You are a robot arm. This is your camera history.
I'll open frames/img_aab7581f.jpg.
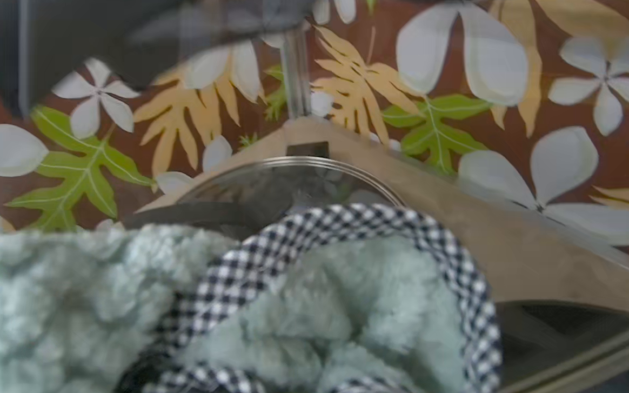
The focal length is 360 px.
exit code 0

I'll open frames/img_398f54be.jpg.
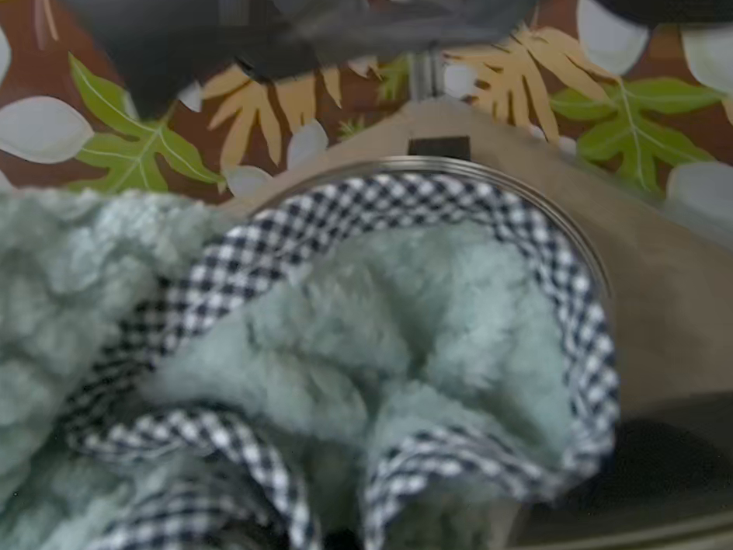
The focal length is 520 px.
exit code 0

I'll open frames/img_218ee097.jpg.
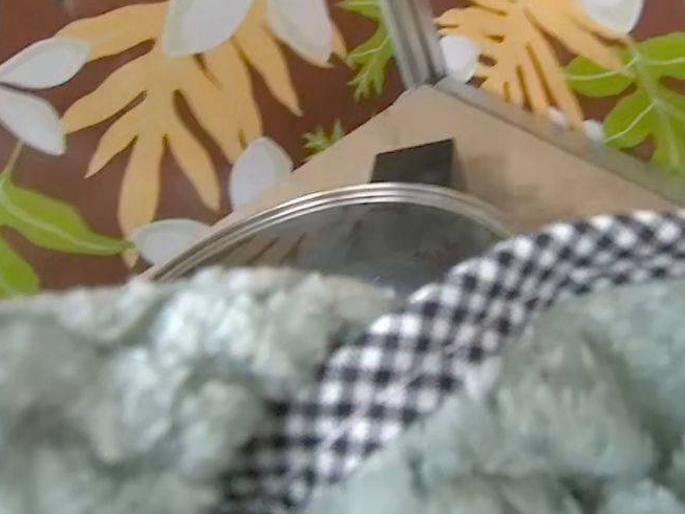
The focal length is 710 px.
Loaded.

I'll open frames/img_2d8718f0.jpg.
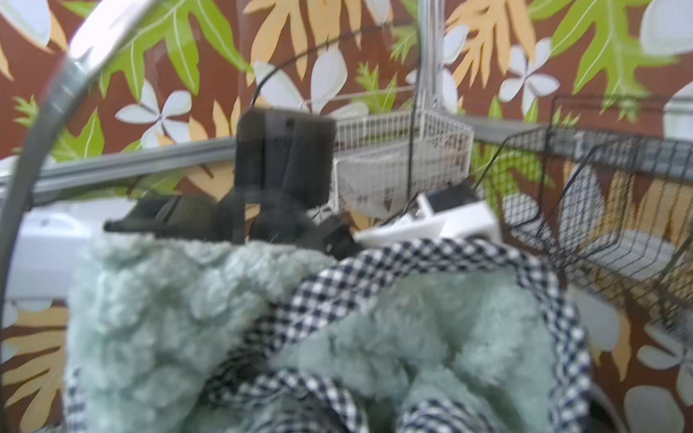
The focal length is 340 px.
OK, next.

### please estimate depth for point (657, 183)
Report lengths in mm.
386

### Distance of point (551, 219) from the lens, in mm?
520

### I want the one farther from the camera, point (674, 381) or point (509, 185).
point (509, 185)

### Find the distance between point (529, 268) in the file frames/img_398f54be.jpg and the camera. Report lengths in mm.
80

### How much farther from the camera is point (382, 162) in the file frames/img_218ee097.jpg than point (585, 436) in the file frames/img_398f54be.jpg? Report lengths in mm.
507

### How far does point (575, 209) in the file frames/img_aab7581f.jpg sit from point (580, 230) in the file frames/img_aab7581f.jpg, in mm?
26

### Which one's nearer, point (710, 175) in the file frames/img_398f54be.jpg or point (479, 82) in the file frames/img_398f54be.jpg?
point (710, 175) in the file frames/img_398f54be.jpg

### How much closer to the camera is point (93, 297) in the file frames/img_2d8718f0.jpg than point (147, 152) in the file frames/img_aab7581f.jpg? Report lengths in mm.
568

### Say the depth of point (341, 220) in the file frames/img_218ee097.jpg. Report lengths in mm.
493

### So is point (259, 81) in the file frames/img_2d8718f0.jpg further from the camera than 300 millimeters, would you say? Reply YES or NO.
YES

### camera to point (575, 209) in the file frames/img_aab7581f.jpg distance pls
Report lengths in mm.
504

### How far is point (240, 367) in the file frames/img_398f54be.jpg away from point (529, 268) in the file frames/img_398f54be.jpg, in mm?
43

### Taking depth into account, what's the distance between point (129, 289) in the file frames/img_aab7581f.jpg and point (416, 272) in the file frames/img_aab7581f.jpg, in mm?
55

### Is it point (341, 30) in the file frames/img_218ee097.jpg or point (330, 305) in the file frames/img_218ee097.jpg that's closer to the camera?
point (330, 305) in the file frames/img_218ee097.jpg

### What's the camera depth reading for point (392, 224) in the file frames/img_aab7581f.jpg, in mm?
75

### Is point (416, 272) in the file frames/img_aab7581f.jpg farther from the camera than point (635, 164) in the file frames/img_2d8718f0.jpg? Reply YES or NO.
NO

